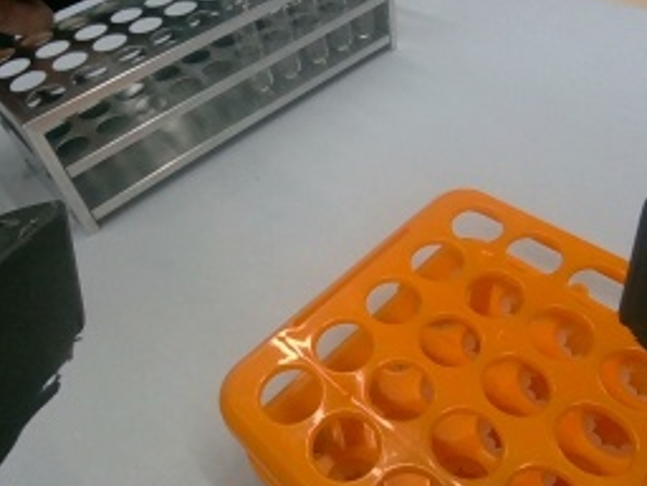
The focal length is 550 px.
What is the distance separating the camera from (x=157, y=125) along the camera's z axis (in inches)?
11.37

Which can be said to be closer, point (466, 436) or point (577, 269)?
point (466, 436)

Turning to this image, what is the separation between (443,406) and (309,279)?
0.112 m

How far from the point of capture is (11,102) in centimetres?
25.7

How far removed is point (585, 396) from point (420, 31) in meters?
0.318

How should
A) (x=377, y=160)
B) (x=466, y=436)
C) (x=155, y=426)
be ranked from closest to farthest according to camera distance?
(x=466, y=436) → (x=155, y=426) → (x=377, y=160)

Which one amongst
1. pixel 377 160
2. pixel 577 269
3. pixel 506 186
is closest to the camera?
pixel 577 269

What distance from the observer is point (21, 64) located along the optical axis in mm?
283

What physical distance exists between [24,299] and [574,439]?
0.133 m

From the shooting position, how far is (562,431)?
0.144m

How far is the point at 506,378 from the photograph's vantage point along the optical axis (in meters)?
0.158

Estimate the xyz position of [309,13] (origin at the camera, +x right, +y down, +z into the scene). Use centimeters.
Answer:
(-0.9, -14.0, 33.1)

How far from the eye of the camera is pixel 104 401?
22.3 centimetres

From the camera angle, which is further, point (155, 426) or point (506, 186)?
point (506, 186)

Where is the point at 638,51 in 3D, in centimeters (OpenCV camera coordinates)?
(19.8, -12.0, 34.4)

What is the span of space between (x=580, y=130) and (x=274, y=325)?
196mm

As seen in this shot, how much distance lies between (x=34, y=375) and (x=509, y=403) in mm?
122

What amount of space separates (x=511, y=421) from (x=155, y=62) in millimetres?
227

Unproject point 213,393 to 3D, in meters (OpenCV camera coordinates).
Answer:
(-0.044, 0.059, 0.219)

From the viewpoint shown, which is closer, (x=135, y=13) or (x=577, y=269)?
(x=577, y=269)

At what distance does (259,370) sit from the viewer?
167 mm

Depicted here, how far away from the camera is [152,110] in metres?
0.289

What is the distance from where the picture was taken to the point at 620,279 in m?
0.174
